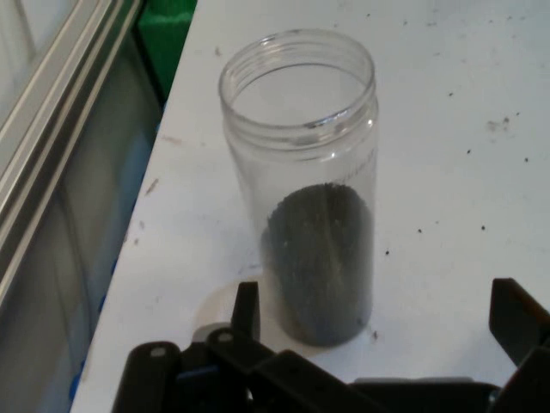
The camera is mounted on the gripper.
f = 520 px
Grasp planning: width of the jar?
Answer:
5.8 centimetres, roughly.
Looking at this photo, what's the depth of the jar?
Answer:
Approximately 22.8 centimetres.
